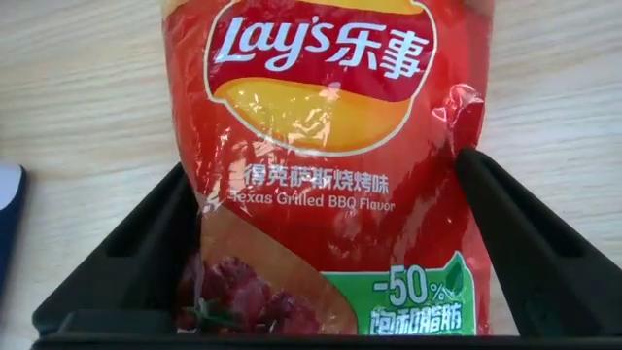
Operator: Can the camera see the pale wooden tabletop right now? Write 1 for yes and 0 for no.
Robot: 1
Operator: Along the viewing direction, how far away is pixel 61,23 (inches)? No need to be exact. Leave out the unit.
Robot: 10
Operator: Estimate depth: pixel 526,42. (Unit: inches) No need to be exact. Leave out the unit.
Robot: 7
